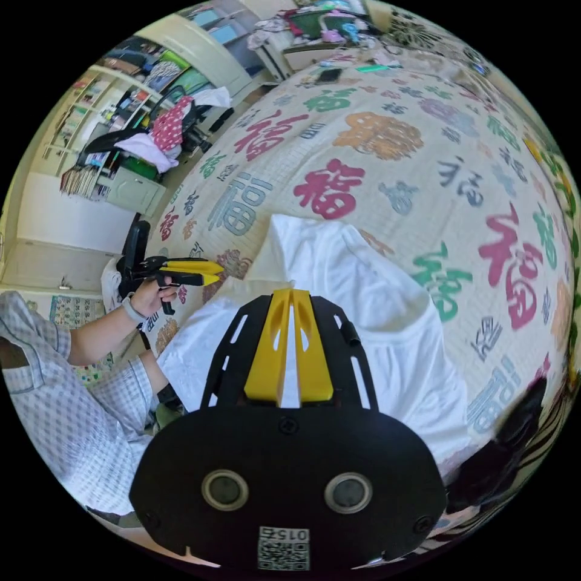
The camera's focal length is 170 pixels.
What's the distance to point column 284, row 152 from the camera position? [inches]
Approximately 10.5 in.
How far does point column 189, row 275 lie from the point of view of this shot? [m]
Approximately 0.245 m.
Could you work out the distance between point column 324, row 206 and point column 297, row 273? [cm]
Approximately 10.8 cm.
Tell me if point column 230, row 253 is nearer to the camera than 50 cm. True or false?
True.
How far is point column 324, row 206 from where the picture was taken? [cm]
Approximately 22.6 cm.
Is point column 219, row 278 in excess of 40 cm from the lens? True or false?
False.
